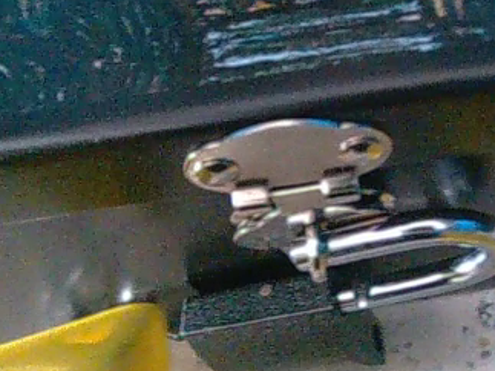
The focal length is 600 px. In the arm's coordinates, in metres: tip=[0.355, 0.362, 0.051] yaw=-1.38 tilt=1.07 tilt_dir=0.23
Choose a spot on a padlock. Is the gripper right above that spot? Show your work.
Padlock: at (278, 333)
Going straight down, the gripper lands at: (349, 363)
Gap right in the image: about -0.012 m
Gap up in the image: about 0.002 m
Image right, in the arm's axes = (cos(yaw), sin(yaw)) = (cos(-1.38), sin(-1.38)) = (0.190, -0.982)
Image up, in the arm's axes = (-sin(yaw), cos(yaw)) = (0.982, 0.190)
Move = gap right * image right + gap up * image up = -0.012 * (0.190, -0.982) + 0.002 * (0.982, 0.190) = (0.000, 0.012) m
New position = tip + move = (0.355, 0.362) + (0.000, 0.012) = (0.355, 0.374) m
Length of the move = sqrt(0.000^2 + 0.012^2) = 0.012 m
Lined up (within 0.02 m)? 0.012 < 0.02, so yes
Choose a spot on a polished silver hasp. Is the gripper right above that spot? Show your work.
Polished silver hasp: at (285, 160)
Going straight down, the gripper lands at: (349, 363)
Gap right in the image: about -0.005 m
Gap up in the image: about 0.014 m
Image right, in the arm's axes = (cos(yaw), sin(yaw)) = (cos(-1.38), sin(-1.38)) = (0.190, -0.982)
Image up, in the arm's axes = (-sin(yaw), cos(yaw)) = (0.982, 0.190)
Move = gap right * image right + gap up * image up = -0.005 * (0.190, -0.982) + 0.014 * (0.982, 0.190) = (0.013, 0.008) m
New position = tip + move = (0.355, 0.362) + (0.013, 0.008) = (0.368, 0.370) m
Length of the move = sqrt(0.013^2 + 0.008^2) = 0.015 m
Lined up (within 0.02 m)? 0.015 < 0.02, so yes
